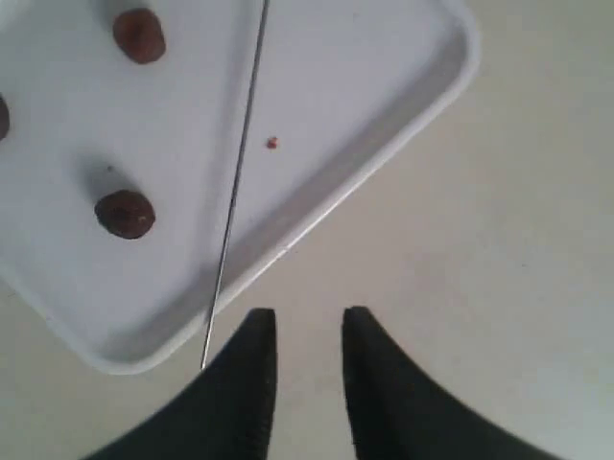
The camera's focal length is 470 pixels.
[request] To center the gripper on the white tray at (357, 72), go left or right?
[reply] right
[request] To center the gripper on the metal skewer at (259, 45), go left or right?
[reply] left
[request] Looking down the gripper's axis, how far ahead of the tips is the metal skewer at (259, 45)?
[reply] approx. 146 millimetres
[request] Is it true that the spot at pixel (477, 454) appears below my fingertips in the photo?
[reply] yes
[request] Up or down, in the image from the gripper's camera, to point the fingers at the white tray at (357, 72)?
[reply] up
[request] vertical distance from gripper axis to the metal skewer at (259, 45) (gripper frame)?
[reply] 68 millimetres up
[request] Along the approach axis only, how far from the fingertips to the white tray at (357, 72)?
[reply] approx. 141 millimetres
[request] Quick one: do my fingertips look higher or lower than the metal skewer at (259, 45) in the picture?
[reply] lower
